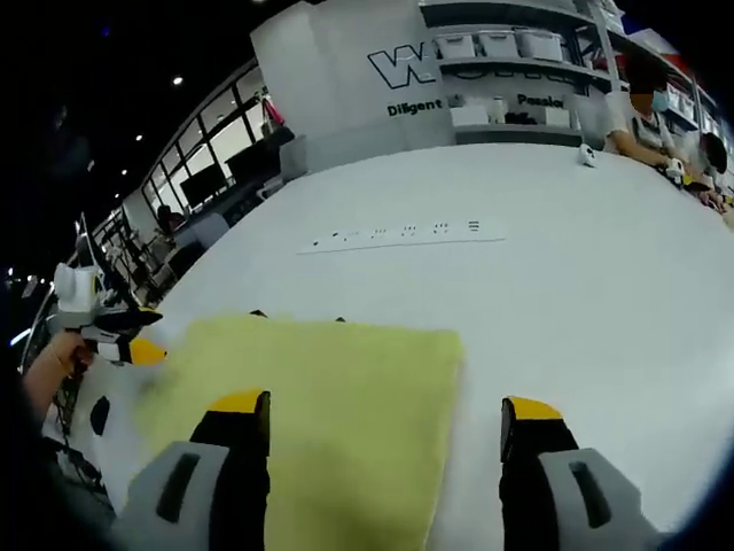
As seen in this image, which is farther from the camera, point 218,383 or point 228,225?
point 228,225

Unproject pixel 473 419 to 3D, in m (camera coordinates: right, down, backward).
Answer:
(0.056, 0.081, -0.125)

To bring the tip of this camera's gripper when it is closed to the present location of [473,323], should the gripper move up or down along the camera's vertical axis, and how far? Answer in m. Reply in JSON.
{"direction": "up", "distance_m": 0.027}

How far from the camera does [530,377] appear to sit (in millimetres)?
131

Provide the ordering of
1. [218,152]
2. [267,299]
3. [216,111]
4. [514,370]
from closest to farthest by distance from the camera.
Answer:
[514,370], [267,299], [216,111], [218,152]

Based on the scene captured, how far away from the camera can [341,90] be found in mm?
1762

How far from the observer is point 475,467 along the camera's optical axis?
0.333 ft

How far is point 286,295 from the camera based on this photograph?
279 mm

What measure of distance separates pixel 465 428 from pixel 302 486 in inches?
4.39

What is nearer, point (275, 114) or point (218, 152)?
point (275, 114)

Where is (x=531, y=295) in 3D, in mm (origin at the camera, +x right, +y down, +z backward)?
(130, 7, -180)

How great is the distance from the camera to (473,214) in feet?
1.005

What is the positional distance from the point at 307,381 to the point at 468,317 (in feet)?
0.450

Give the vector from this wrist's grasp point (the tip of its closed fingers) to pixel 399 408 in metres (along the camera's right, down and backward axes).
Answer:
(0.000, 0.020, -0.010)

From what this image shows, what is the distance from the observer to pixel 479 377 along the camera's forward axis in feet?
0.476

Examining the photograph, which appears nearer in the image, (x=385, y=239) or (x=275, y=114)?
(x=385, y=239)

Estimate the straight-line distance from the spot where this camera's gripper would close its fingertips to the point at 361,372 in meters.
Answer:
0.047

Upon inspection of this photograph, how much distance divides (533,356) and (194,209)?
9.904ft

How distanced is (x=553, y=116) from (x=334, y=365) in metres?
2.227

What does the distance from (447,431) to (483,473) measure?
36 mm

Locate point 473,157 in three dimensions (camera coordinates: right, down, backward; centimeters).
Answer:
(23.9, -33.7, -53.3)

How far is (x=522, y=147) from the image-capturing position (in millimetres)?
561

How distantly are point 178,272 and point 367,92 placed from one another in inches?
106.22

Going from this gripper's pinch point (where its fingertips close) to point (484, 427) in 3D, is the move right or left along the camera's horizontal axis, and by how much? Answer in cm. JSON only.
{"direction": "right", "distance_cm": 5.1}

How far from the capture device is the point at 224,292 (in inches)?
13.50

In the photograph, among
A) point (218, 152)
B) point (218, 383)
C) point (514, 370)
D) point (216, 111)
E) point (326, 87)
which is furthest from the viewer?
point (218, 152)

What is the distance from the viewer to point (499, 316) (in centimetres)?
17.6
